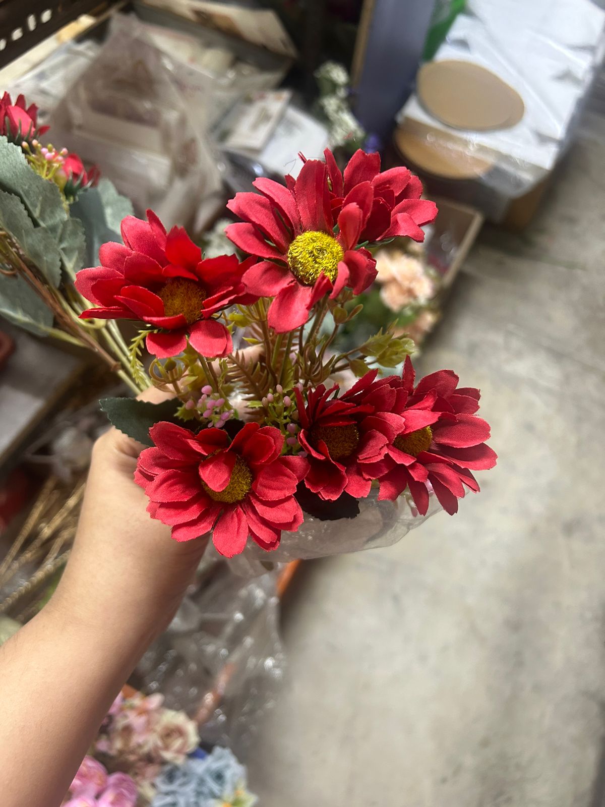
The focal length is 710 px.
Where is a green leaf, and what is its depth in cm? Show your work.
Location: (100, 217)
Opposite edges: (91, 266), (107, 179)
Size in the image = √((107 - 91)² + (266 - 179)²) = 88 px
True size ≈ 5.7 cm
Distance = focal length · true size / size in the image = 710 · 5.7 / 88 = 46.0 cm
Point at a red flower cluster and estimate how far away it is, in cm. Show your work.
Location: (395, 438)
Opposite edges: (298, 437), (487, 438)
Size in the image = √((487 - 298)² + (438 - 437)²) = 189 px
True size ≈ 9.1 cm
Distance = focal length · true size / size in the image = 710 · 9.1 / 189 = 34.2 cm
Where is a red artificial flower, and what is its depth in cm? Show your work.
Location: (165, 287)
Opposite edges: (100, 260), (250, 302)
Size in the image = √((250 - 100)² + (302 - 260)²) = 156 px
True size ≈ 7.0 cm
Distance = focal length · true size / size in the image = 710 · 7.0 / 156 = 31.9 cm
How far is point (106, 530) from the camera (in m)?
0.493
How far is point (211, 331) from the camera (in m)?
0.315
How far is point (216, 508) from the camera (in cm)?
33.8
